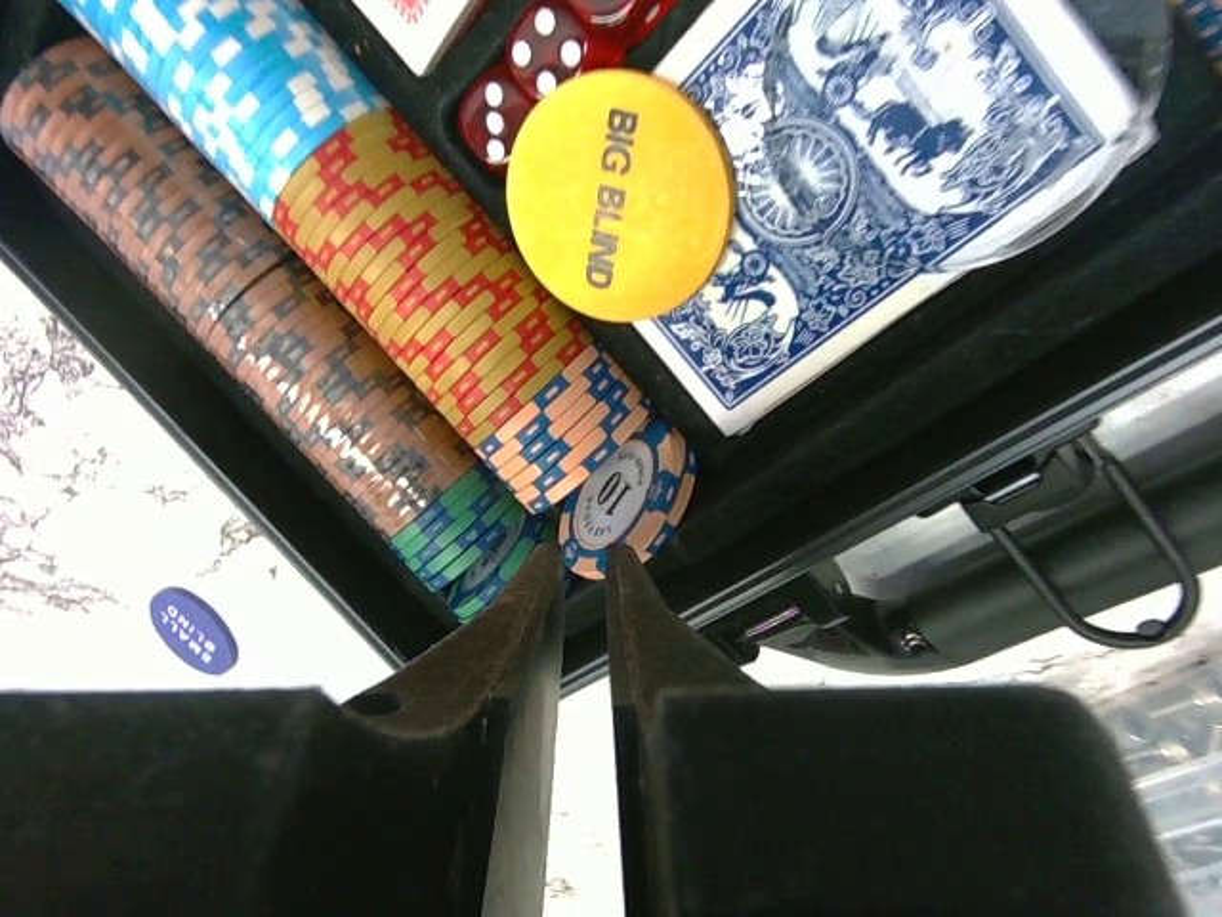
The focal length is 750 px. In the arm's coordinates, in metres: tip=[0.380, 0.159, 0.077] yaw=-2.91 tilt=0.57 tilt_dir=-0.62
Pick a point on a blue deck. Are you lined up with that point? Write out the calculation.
Blue deck: pixel (900, 172)
Going straight down, the gripper lands at: (619, 520)
Offset right in the image ≈ 0.047 m
Offset up in the image ≈ 0.070 m
Image right, in the arm's axes = (cos(yaw), sin(yaw)) = (cos(-2.91), sin(-2.91)) = (-0.973, -0.230)
Image up, in the arm's axes = (-sin(yaw), cos(yaw)) = (0.230, -0.973)
Move = offset right * image right + offset up * image up = 0.047 * (-0.973, -0.230) + 0.070 * (0.230, -0.973) = (-0.030, -0.079) m
New position = tip + move = (0.380, 0.159) + (-0.030, -0.079) = (0.350, 0.080) m
Distance to move = sqrt((-0.030)^2 + (-0.079)^2) = 0.085 m
Lined up (within 0.02 m)? 0.085 >= 0.02, so no
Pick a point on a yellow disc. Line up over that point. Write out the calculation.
Yellow disc: pixel (619, 193)
Going straight down, the gripper lands at: (619, 520)
Offset right in the image ≈ -0.004 m
Offset up in the image ≈ 0.066 m
Image right, in the arm's axes = (cos(yaw), sin(yaw)) = (cos(-2.91), sin(-2.91)) = (-0.973, -0.230)
Image up, in the arm's axes = (-sin(yaw), cos(yaw)) = (0.230, -0.973)
Move = offset right * image right + offset up * image up = -0.004 * (-0.973, -0.230) + 0.066 * (0.230, -0.973) = (0.019, -0.063) m
New position = tip + move = (0.380, 0.159) + (0.019, -0.063) = (0.399, 0.096) m
Distance to move = sqrt(0.019^2 + (-0.063)^2) = 0.066 m
Lined up already (within 0.02 m)? 0.066 >= 0.02, so no
